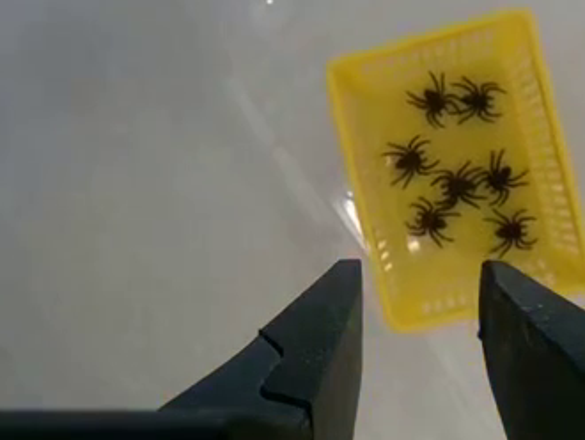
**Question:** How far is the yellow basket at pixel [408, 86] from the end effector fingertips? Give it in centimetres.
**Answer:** 26.2cm

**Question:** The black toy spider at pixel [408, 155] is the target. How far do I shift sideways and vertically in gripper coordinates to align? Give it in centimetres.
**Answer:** right: 0.7cm, down: 4.6cm

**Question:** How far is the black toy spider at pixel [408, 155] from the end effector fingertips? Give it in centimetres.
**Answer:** 25.3cm

